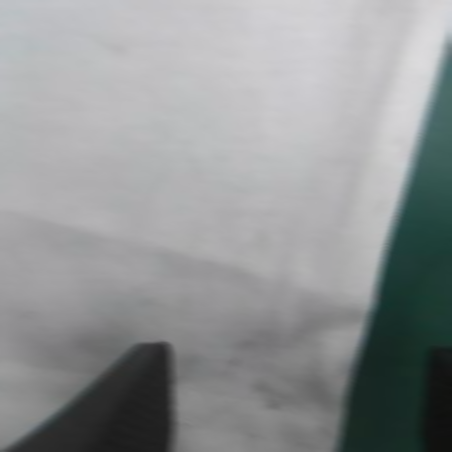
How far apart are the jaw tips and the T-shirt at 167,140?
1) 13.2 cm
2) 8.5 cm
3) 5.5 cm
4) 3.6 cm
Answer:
3
